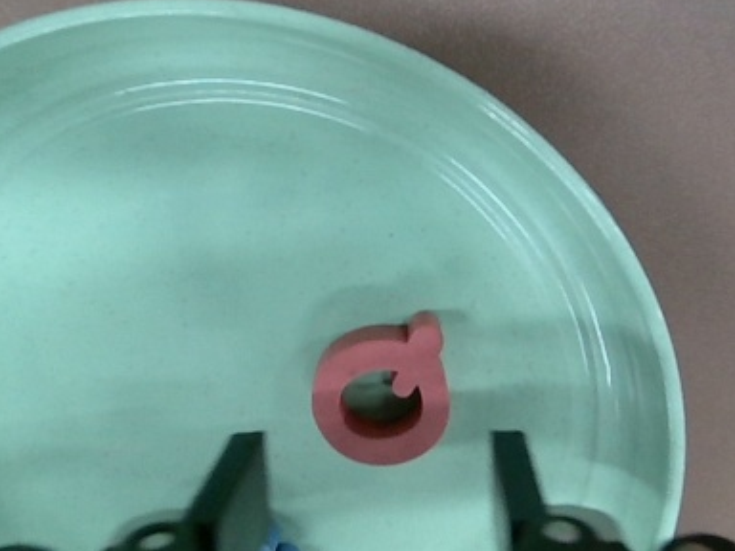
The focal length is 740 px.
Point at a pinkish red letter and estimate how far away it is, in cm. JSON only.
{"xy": [378, 395], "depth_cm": 17.5}
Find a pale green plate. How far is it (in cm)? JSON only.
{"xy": [96, 232], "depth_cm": 16.5}
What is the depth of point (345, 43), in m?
0.134
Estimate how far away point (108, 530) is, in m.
0.184
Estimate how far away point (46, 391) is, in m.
0.175
